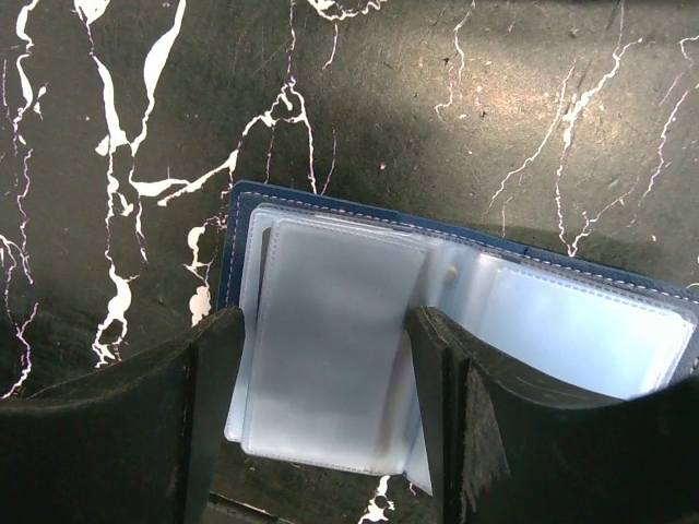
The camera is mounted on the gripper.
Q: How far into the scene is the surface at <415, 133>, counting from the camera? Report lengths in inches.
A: 5.5 in
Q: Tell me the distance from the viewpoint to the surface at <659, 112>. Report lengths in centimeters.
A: 12.8 cm
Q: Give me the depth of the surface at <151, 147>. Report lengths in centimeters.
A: 15.1 cm
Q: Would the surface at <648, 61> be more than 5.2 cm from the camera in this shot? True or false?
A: True
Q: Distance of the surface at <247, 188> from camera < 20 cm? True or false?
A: True
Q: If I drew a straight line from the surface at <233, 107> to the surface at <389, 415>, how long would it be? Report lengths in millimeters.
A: 122 mm
